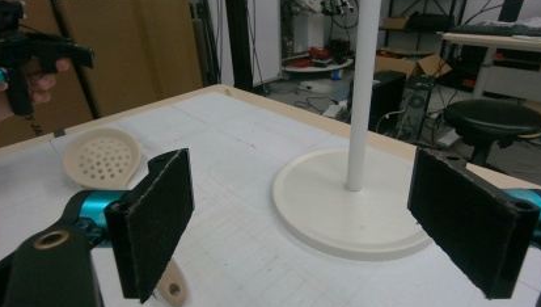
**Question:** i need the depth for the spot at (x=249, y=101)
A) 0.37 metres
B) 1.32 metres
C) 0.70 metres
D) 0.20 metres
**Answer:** C)

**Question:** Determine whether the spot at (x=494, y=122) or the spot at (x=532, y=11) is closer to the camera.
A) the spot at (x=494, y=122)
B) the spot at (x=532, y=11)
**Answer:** A)

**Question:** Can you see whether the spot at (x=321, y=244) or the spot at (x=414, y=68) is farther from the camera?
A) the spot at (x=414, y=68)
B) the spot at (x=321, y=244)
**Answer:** A)

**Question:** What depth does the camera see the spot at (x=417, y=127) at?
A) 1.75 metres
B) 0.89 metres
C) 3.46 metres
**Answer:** A)

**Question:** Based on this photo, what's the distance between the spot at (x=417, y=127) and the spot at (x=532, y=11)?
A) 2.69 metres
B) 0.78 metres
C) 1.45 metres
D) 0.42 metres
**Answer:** C)

